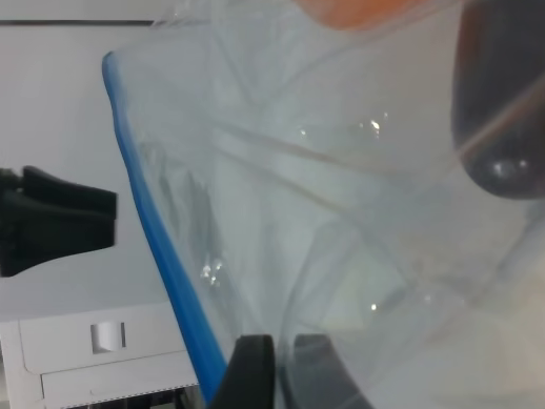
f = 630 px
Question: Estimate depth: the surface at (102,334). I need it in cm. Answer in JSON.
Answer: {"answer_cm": 167.1}

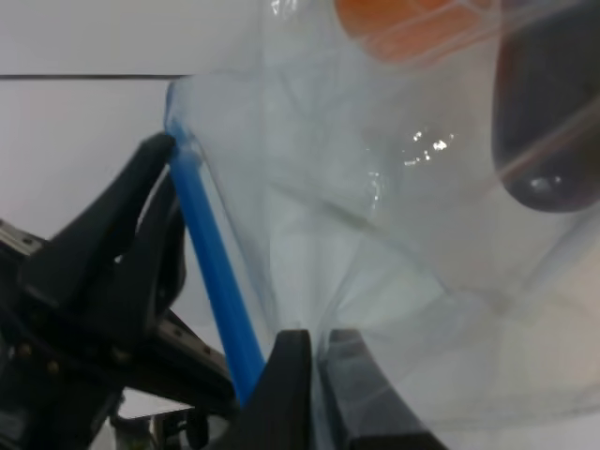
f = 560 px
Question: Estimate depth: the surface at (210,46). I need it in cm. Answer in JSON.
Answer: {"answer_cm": 73.7}

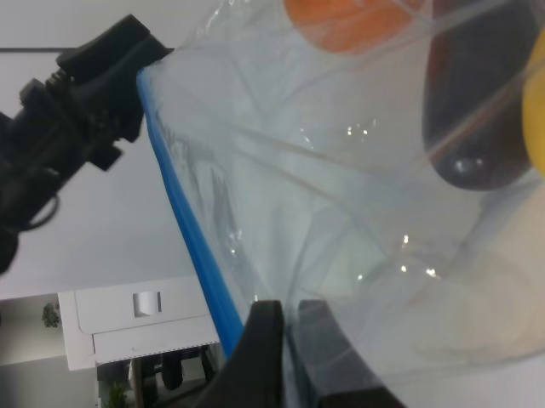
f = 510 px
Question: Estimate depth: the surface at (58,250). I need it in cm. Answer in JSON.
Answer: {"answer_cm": 82.5}

